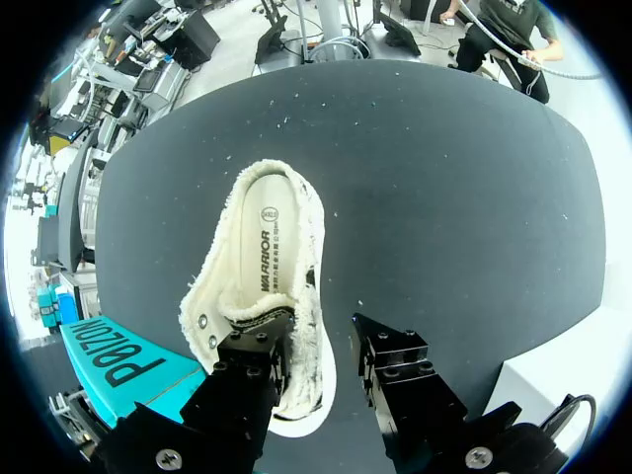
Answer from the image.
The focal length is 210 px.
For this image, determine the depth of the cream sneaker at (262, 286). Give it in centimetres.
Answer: Estimated at 14.0 cm.
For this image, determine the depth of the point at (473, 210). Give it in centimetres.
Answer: Estimated at 16.5 cm.
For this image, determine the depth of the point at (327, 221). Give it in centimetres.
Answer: Estimated at 18.8 cm.
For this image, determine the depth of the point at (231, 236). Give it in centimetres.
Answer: Estimated at 13.8 cm.
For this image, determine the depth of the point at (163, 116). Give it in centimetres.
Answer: Estimated at 24.2 cm.
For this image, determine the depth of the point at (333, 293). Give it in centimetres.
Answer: Estimated at 18.6 cm.
